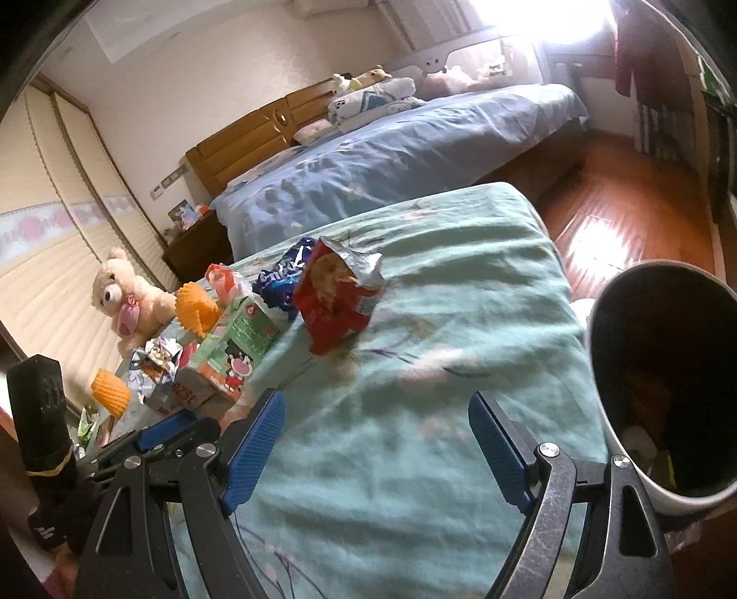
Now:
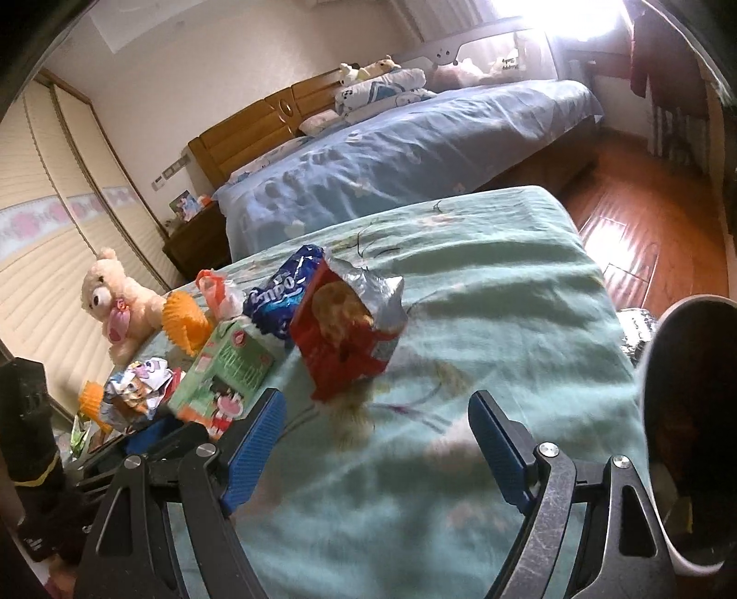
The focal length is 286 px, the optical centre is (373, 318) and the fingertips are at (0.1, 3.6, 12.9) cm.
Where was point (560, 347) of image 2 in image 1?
[509, 299]
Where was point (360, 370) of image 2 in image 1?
[348, 325]
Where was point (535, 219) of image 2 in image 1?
[496, 208]
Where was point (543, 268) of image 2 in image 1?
[499, 244]
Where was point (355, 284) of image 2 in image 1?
[343, 255]
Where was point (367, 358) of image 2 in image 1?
[353, 314]
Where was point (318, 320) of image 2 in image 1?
[315, 288]
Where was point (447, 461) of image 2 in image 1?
[415, 383]
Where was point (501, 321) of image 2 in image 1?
[461, 285]
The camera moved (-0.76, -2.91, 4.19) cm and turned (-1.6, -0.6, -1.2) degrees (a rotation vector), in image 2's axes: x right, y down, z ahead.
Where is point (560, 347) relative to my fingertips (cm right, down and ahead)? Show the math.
In image 1: (509, 299)
Lens distortion: too large to triangulate
Depth by eye ≈ 12.1 cm
Right of the camera ≈ 9.4 cm
Down from the camera ≈ 1.5 cm
Offset = (right, down, depth) - fingertips = (9.4, 1.5, 12.1) - (0.1, 3.6, 12.9) = (9.3, -2.1, -0.8) cm
Is that point where the fingertips would close? no
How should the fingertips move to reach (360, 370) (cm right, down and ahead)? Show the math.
In image 1: (348, 325)
Lens distortion: small
With the camera's turn undone = (348, 325) rotated by (1.6, 0.6, 1.2) degrees = (351, 317)
Disparity in y = 317 - 370 = -53 px
Pixels from centre = 317 - 318 = -1 px
Depth = (focal length · move down - pixels from centre · move ahead) / disparity = (286 · (-2.91) - (-1) · 4.19) / (-53) = (-832.26 - (-4.19)) / (-53) = -828.07 / (-53) = 15.6 cm
Right of the camera = (x - centre x) · depth / focal length = (360 - 373) · 15.6 / 286 = -0.7 cm
Down from the camera = (y - centre y) · depth / focal length = (370 - 318) · 15.6 / 286 = 2.8 cm
Offset = (right, down, depth) - fingertips = (-0.7, 2.8, 15.6) - (0.1, 3.6, 12.9) = (-0.8, -0.8, 2.7) cm
Is that point where the fingertips would close? no
